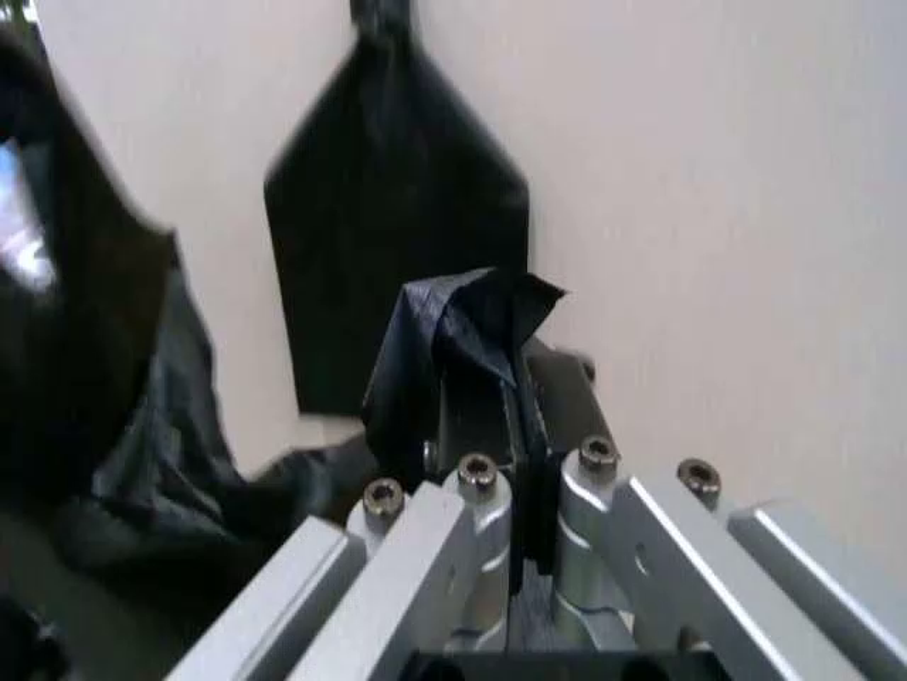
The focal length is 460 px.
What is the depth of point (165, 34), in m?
0.568
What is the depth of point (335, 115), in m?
0.475
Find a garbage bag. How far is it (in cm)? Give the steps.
Position in the image: (391, 190)
Opposite edges: (269, 221), (521, 180)
Span in pixels = sqrt((521 - 269)^2 + (221 - 180)^2) = 255 px
Physical span: about 28.8 cm
Depth = focal length * physical span / span in pixels = 460 * 28.8 / 255 = 52.0 cm
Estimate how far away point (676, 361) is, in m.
0.489
